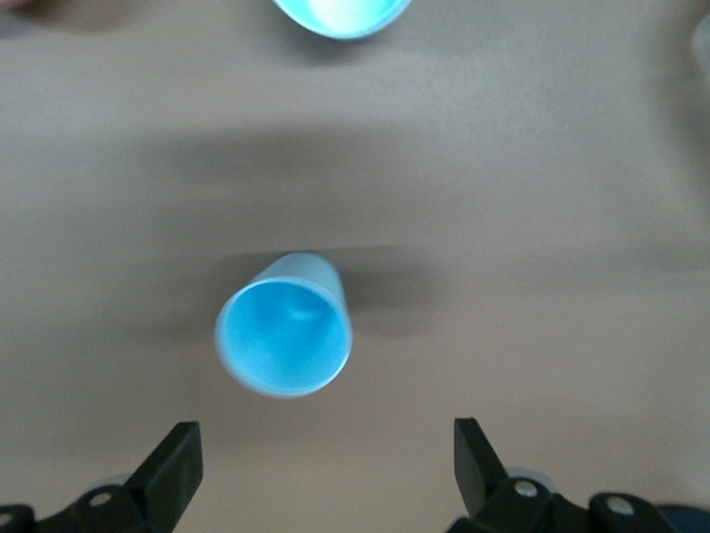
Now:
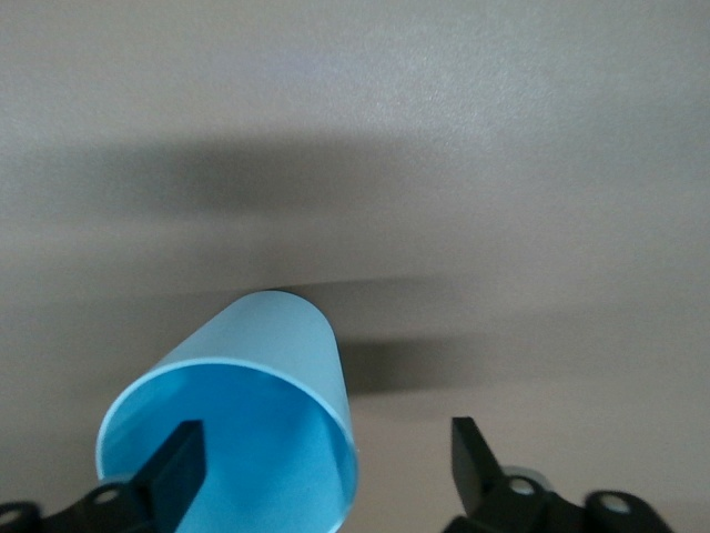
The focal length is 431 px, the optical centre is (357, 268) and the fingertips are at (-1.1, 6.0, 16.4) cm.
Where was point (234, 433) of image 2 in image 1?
[284, 331]
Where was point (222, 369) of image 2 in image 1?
[282, 287]
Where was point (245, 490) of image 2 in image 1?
[289, 359]
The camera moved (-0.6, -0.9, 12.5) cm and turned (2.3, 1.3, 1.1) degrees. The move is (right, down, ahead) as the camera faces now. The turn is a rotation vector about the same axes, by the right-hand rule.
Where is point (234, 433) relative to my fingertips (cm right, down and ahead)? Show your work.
Same point in image 1: (284, 331)
Lens distortion: small
Corrected for the turn = (284, 331) rotated by (-2.3, -1.3, -1.1) degrees = (275, 351)
Disparity in y = 351 - 433 = -82 px
Pixels from centre = 351 - 268 = 83 px
Depth = (focal length * move down - pixels from centre * move ahead) / disparity = (431 * (-0.9) - 83 * 12.5) / (-82) = (-387.9 - 1037.5) / (-82) = -1425.4 / (-82) = 17.4 cm
Right of the camera = (x - centre x) * depth / focal length = (234 - 357) * 17.4 / 431 = -5.0 cm
Down from the camera = (y - centre y) * depth / focal length = (433 - 268) * 17.4 / 431 = 6.7 cm
Offset = (right, down, depth) - fingertips = (-5.0, 6.7, 17.4) - (-1.1, 6.0, 16.4) = (-3.9, 0.7, 1.0) cm
Between the fingers? maybe
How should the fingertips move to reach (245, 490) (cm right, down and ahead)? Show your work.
Same point in image 1: (289, 359)
Lens distortion: small
Corrected for the turn = (289, 359) rotated by (-2.3, -1.3, -1.1) degrees = (280, 379)
Disparity in y = 379 - 490 = -111 px
Pixels from centre = 379 - 268 = 111 px
Depth = (focal length * move down - pixels from centre * move ahead) / disparity = (431 * (-0.9) - 111 * 12.5) / (-111) = (-387.9 - 1387.5) / (-111) = -1775.4 / (-111) = 16.0 cm
Right of the camera = (x - centre x) * depth / focal length = (245 - 357) * 16.0 / 431 = -4.2 cm
Down from the camera = (y - centre y) * depth / focal length = (490 - 268) * 16.0 / 431 = 8.2 cm
Offset = (right, down, depth) - fingertips = (-4.2, 8.2, 16.0) - (-1.1, 6.0, 16.4) = (-3.1, 2.2, -0.4) cm
Between the fingers? no
